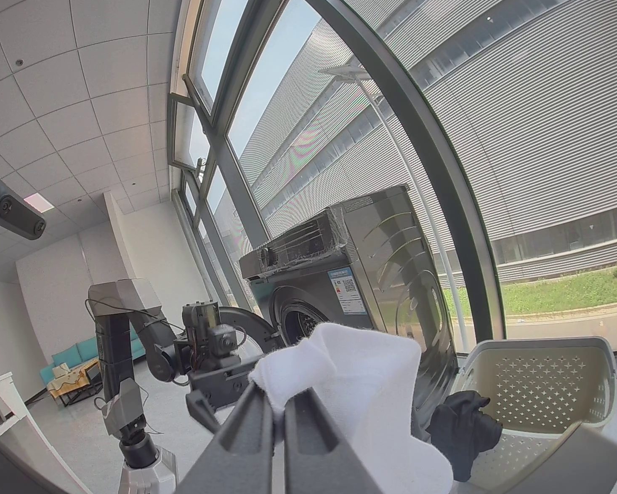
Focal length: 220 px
Q1. How far off is point (107, 308) from whoever took this picture?
A. 18 cm
B. 28 cm
A1. B

Q2. How far off is point (192, 368) from whoever took this picture?
A. 131 cm
B. 281 cm
C. 29 cm
D. 61 cm
A2. C

Q3. How far off is point (154, 145) from whoever took this picture?
A. 257 cm
B. 149 cm
A3. A

Q4. How far off is point (165, 135) from whoever took this picture?
A. 253 cm
B. 43 cm
C. 140 cm
D. 78 cm
A4. A

Q5. How far off is point (216, 378) from whoever took this picture?
A. 41 cm
B. 21 cm
A5. B

Q6. How far off is point (356, 252) from whoever took this picture?
A. 81 cm
B. 46 cm
A6. B

Q7. Let me check the distance from point (154, 145) to point (216, 378).
A. 361 cm
B. 764 cm
A7. A

Q8. how far away is point (127, 249) from the camera in this shot
A. 96 cm
B. 171 cm
C. 303 cm
A8. C

